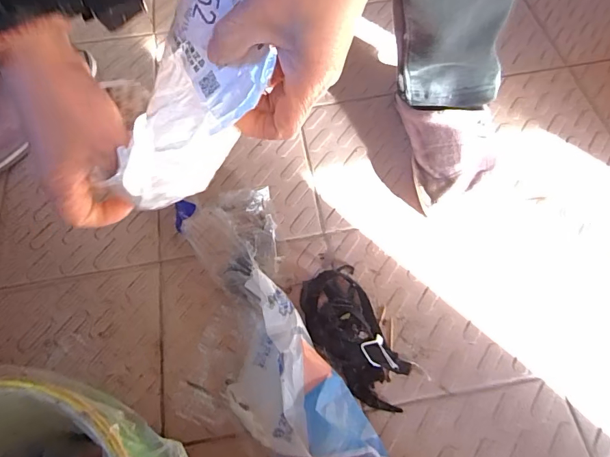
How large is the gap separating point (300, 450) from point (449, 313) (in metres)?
0.215

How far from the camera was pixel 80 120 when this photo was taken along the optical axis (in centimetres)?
24.3

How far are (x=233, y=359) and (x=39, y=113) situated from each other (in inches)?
11.89

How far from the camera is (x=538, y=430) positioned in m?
0.418

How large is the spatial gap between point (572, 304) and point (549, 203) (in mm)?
127

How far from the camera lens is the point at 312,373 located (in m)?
0.401

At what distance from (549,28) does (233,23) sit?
63.3 centimetres

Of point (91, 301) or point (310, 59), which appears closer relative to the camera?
point (310, 59)

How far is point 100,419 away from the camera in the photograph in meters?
0.252

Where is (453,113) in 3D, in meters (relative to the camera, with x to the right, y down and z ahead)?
(0.173, -0.135, 0.497)

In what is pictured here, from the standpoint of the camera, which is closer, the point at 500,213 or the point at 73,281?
the point at 73,281

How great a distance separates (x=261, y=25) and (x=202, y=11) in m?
0.051

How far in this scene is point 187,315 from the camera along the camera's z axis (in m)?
0.479

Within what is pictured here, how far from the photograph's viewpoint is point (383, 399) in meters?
0.431

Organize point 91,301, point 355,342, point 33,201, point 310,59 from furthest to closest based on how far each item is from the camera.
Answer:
point 33,201 → point 91,301 → point 355,342 → point 310,59

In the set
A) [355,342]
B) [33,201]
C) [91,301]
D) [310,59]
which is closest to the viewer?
[310,59]

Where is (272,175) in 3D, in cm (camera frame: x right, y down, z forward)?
(-4.3, -7.0, 55.9)

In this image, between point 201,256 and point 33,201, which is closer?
point 201,256

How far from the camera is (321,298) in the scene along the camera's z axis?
1.578 feet

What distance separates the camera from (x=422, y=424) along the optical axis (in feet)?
1.394

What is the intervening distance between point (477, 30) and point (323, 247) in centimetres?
28.1

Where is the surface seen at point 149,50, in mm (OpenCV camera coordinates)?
(-247, -284, 670)

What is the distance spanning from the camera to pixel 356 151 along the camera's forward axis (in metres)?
0.566
